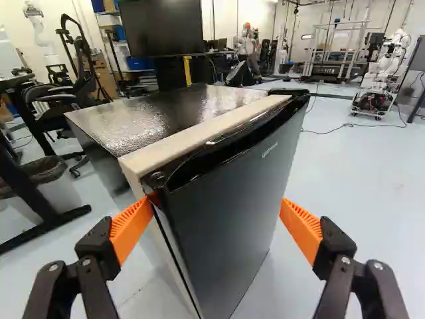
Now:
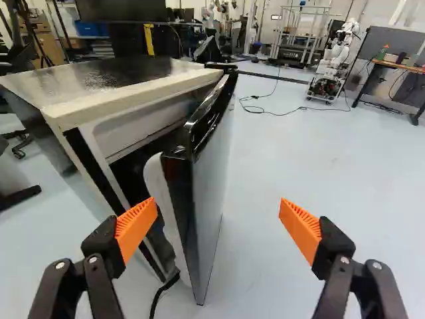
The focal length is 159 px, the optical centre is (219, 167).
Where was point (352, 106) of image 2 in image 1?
[408, 120]
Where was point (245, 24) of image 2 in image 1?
[275, 46]
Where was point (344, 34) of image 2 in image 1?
[393, 46]
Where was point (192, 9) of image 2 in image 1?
[225, 39]
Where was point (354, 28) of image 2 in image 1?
[403, 39]
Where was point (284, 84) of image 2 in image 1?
[323, 101]
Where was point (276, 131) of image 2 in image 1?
[320, 151]
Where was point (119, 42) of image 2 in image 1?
[162, 73]
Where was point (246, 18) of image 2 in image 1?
[275, 41]
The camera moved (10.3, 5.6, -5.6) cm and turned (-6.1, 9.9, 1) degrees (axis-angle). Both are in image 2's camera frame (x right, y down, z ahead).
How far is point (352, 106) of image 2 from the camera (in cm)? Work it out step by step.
Same point in image 1: (408, 120)
Lens distortion: too large to triangulate
Estimated depth ≈ 290.5 cm
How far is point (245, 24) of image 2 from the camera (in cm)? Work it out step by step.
Same point in image 1: (275, 46)
Lens distortion: small
With the camera's turn undone = (275, 46) rotated by (6.1, -9.9, -1) degrees = (247, 23)
Shift in x = 247 - 245 = 2 px, too small to triangulate
Estimated depth ≈ 793.2 cm
